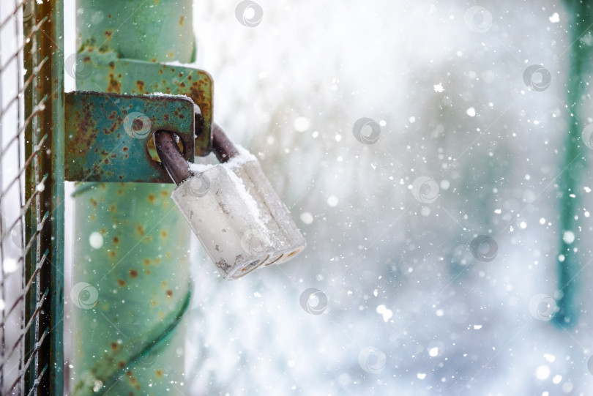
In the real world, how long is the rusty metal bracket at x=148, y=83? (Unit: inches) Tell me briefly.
close to 2.8 inches
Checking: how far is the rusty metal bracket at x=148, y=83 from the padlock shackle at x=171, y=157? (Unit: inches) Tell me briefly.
About 2.2 inches.
